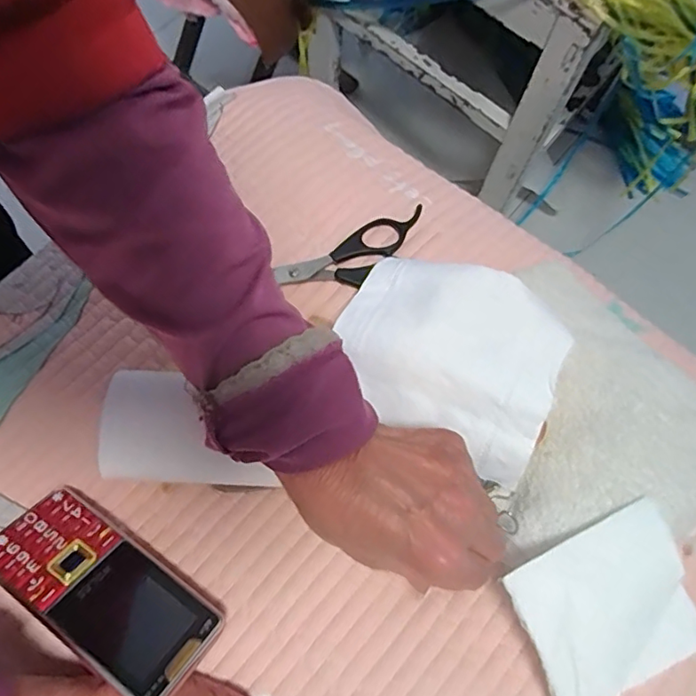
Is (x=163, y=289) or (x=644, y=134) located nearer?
(x=163, y=289)

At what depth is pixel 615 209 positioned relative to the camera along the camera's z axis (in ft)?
3.538

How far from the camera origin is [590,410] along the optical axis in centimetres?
31.8

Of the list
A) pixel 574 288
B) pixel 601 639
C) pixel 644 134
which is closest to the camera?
pixel 601 639

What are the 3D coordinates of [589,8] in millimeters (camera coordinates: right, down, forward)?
(254, -357, 600)

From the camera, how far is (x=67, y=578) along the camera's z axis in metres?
0.276

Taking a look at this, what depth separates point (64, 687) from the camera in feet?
0.833

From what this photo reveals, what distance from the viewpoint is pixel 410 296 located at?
1.074ft

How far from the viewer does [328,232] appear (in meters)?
0.384

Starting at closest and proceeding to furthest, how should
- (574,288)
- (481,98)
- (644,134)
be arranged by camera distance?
(574,288) < (481,98) < (644,134)

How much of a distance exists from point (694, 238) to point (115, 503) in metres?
1.326

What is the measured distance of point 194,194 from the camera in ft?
0.742

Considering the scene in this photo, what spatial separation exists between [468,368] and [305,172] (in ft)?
0.648

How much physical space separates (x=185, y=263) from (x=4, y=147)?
8.0 centimetres

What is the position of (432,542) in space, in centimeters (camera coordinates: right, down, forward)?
(3.7, 8.5, 23.5)

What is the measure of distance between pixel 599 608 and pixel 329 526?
144 mm

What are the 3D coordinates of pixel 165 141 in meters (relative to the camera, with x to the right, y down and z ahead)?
(-0.071, -0.080, 0.218)

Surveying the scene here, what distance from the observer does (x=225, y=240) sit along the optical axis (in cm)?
23.2

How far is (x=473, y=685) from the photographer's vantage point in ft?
0.912

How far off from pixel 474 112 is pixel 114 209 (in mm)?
688

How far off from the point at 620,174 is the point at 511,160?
0.454 m

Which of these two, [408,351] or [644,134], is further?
[644,134]

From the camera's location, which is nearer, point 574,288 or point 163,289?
point 163,289
